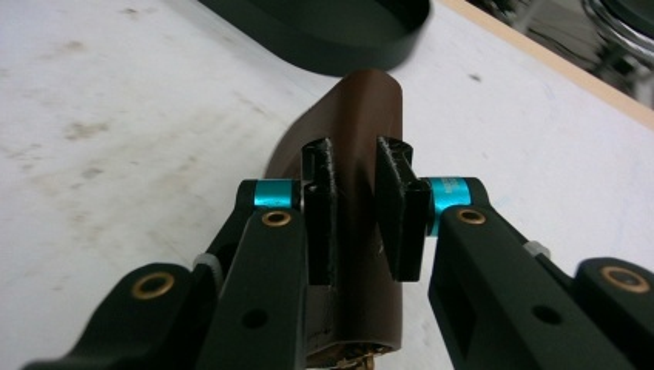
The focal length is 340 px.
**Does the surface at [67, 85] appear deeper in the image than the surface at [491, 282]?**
yes

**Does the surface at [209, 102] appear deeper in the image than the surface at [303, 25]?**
no

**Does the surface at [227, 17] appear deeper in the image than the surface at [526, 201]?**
yes

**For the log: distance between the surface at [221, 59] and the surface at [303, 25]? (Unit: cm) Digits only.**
7.8

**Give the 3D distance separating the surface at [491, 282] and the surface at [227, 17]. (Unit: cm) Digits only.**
27.2

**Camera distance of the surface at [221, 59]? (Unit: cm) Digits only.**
24.1

